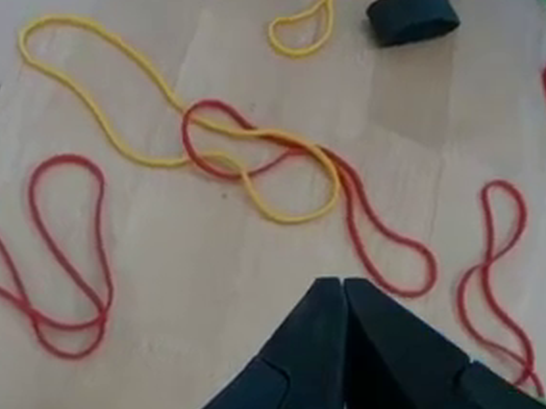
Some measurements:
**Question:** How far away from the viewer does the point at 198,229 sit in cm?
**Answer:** approx. 26.0 cm

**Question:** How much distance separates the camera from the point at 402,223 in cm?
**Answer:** approx. 30.1 cm

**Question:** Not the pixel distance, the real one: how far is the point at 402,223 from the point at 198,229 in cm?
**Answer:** approx. 10.2 cm

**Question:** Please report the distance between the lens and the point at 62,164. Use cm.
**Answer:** approx. 24.8 cm

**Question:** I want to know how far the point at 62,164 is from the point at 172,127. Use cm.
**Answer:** approx. 5.0 cm

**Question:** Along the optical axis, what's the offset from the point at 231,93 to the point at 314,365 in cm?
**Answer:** approx. -21.8 cm

